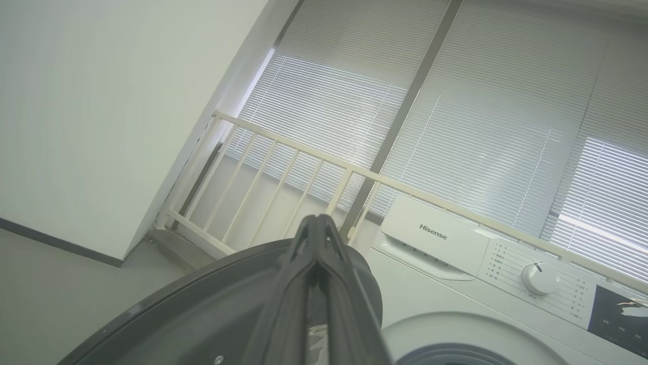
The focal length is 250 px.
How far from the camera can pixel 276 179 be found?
1.390m

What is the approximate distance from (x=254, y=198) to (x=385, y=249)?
1056mm

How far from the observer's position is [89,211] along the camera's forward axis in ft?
3.824

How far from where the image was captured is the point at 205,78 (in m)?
1.276

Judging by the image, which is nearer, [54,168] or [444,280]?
[444,280]

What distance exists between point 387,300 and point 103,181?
1.420 meters

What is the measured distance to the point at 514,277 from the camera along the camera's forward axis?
0.411 metres

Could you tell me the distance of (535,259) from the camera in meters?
0.412

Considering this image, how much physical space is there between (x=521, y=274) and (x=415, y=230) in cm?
18.4

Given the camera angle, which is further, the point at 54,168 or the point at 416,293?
the point at 54,168

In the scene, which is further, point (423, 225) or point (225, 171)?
point (225, 171)

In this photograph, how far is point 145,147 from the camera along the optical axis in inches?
48.08

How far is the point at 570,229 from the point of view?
3.397ft

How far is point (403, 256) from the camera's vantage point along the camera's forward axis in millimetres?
466

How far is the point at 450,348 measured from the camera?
0.417 metres

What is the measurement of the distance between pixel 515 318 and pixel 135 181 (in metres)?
1.535

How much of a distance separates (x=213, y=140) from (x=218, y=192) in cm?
33.2

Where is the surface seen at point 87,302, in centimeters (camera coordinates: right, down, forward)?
(-91.2, 48.6, 90.0)

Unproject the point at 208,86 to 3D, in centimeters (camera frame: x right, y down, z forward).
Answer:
(-60.8, -47.8, 128.5)

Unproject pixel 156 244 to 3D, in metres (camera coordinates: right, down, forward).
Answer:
(-1.016, 0.407, 1.466)

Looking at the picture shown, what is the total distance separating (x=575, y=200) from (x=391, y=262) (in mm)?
1156
